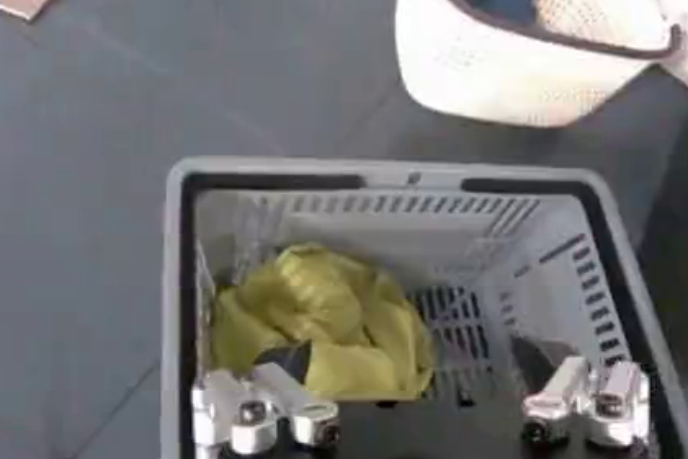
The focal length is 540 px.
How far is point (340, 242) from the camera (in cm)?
59.2
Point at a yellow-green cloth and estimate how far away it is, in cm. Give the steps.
Position in the image: (329, 337)
Edge pixels: (218, 293), (434, 352)
Span in the image = √((434 - 218)² + (352 - 293)²) = 224 px
Physical span ≈ 24.9 cm
Depth = focal length × physical span / span in the image = 540 × 24.9 / 224 = 60.0 cm
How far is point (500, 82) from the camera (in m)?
0.81
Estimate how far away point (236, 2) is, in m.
0.85
